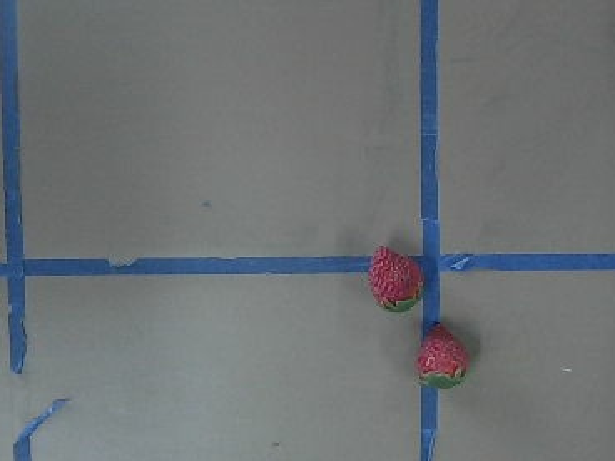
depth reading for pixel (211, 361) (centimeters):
46.5
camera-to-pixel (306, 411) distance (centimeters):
46.3
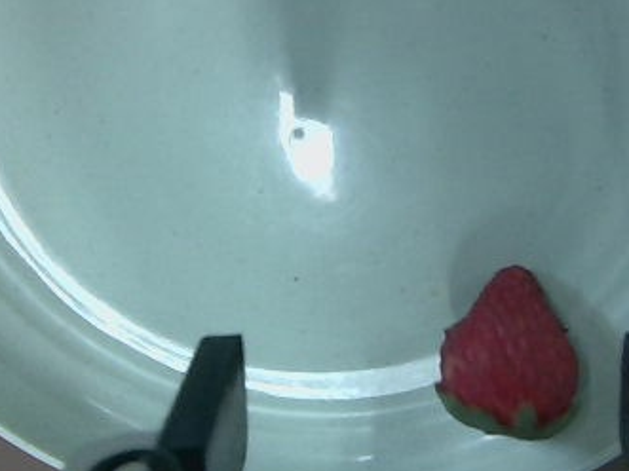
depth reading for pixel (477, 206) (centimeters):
19.1
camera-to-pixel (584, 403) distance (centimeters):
20.3
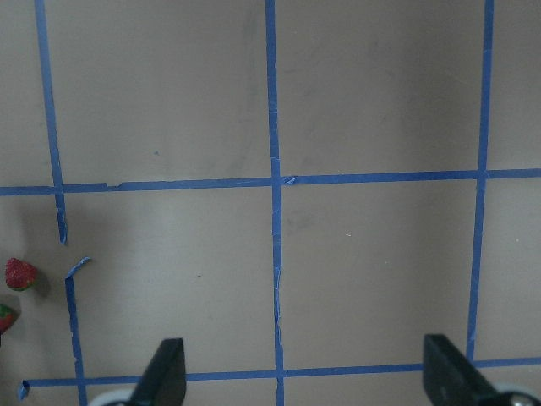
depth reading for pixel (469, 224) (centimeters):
45.5
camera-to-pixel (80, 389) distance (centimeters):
47.6
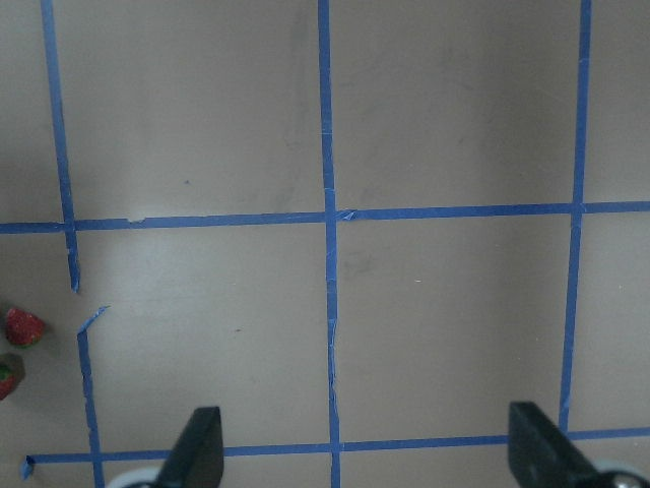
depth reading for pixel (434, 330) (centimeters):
46.4
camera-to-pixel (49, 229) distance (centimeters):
43.8
